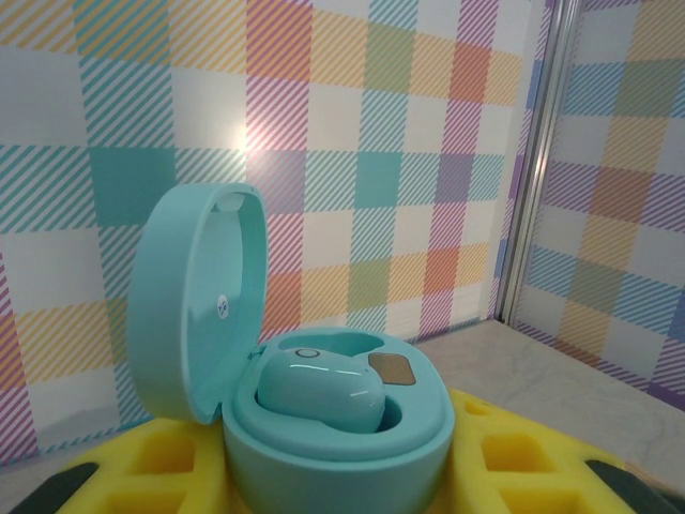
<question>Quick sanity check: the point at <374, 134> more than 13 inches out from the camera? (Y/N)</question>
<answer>Y</answer>
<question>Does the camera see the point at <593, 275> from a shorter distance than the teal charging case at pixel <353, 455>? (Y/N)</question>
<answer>N</answer>
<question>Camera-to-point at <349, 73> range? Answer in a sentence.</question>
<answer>The distance from the camera to the point at <349, 73> is 22.9 inches.</answer>
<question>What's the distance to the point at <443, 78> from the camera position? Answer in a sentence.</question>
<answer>The depth at the point at <443, 78> is 26.6 inches.</answer>
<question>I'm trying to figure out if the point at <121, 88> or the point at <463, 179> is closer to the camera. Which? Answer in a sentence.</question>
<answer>Measured from the camera, the closer of the point at <121, 88> and the point at <463, 179> is the point at <121, 88>.</answer>
